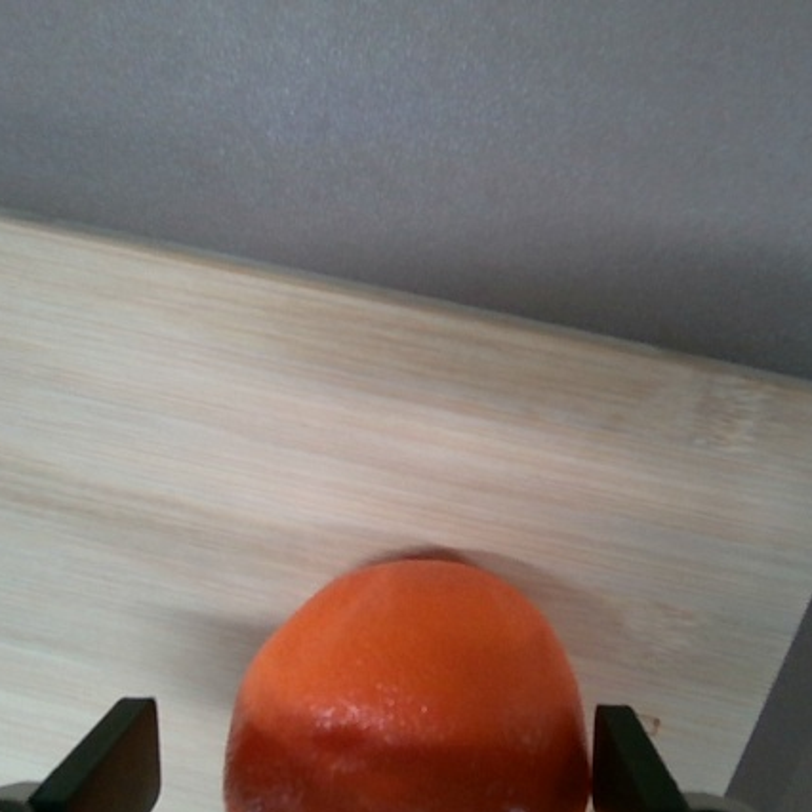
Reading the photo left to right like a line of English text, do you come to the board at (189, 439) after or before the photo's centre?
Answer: before
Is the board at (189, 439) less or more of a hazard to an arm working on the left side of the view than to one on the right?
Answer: more
